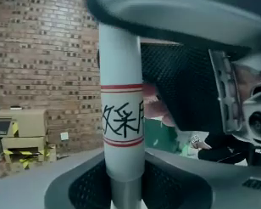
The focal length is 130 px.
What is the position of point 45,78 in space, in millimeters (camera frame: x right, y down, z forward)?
(-1002, -271, 1309)

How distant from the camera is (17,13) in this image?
0.955 m

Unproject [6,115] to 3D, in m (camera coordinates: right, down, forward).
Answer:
(-1.121, 0.154, 0.899)

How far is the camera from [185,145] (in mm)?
1921

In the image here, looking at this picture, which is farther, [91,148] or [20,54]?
[91,148]

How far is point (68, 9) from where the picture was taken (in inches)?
50.32

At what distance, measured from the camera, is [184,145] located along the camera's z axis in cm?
190.2

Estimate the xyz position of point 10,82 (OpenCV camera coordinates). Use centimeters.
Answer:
(-134.7, -17.9, 109.9)

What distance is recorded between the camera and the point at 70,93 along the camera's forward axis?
4.906 ft

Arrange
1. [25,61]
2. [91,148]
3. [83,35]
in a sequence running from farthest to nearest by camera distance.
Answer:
1. [91,148]
2. [83,35]
3. [25,61]

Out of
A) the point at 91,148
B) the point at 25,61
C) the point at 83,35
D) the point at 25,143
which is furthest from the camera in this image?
the point at 91,148

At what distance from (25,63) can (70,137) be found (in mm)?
1058

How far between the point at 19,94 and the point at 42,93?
270mm

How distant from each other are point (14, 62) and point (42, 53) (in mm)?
347

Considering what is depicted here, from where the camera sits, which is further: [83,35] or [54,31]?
[83,35]

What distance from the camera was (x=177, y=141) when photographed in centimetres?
176.7

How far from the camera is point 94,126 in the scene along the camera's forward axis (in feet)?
5.688

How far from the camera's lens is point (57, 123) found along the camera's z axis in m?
1.466

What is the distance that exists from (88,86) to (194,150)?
187.6cm

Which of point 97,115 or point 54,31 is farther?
point 97,115

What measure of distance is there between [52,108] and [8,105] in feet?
1.751

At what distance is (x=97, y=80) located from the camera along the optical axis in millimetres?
1662

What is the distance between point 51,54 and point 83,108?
77.9 centimetres
